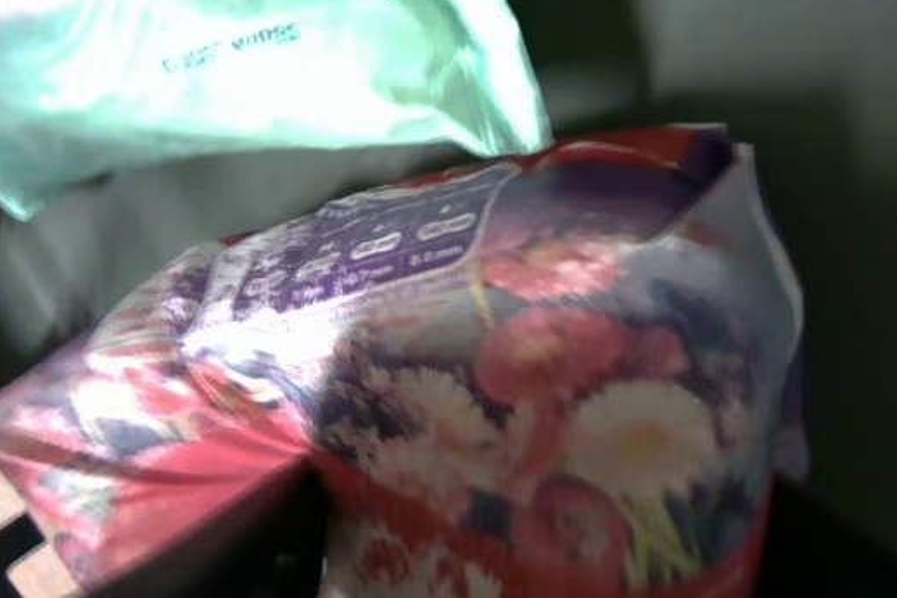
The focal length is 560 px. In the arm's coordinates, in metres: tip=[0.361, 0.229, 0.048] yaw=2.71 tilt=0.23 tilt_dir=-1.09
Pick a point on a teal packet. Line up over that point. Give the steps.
Teal packet: at (139, 69)
Spot straight below the gripper: (545, 410)
Offset right in the picture ≈ -0.053 m
Offset up in the picture ≈ 0.066 m
Picture right, in the arm's axes = (cos(yaw), sin(yaw)) = (cos(2.71), sin(2.71)) = (-0.908, 0.418)
Picture up, in the arm's axes = (-sin(yaw), cos(yaw)) = (-0.418, -0.908)
Move = offset right * picture right + offset up * picture up = -0.053 * (-0.908, 0.418) + 0.066 * (-0.418, -0.908) = (0.021, -0.082) m
Goal = tip + move = (0.361, 0.229) + (0.021, -0.082) = (0.382, 0.147) m
Length of the move = sqrt(0.021^2 + (-0.082)^2) = 0.085 m
Lined up already (within 0.02 m)? 0.085 >= 0.02, so no
